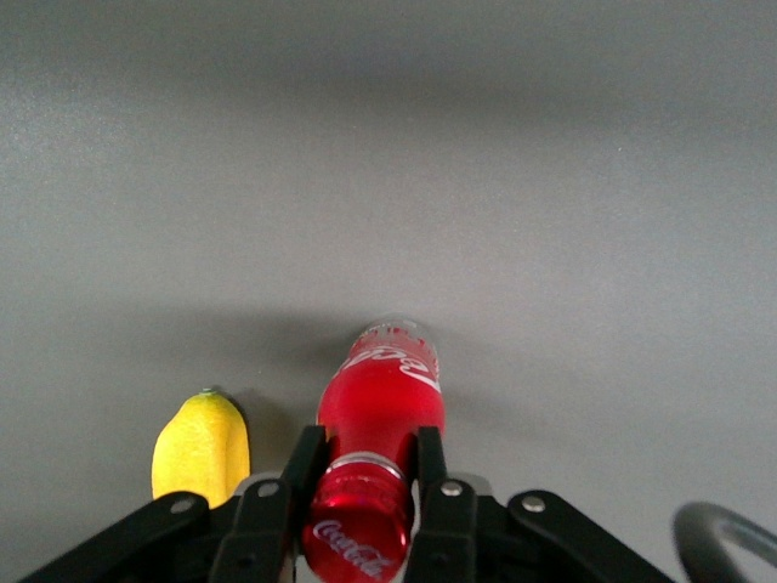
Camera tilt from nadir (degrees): 6
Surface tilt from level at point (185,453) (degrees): 17
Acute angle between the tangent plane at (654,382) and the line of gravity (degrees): 90
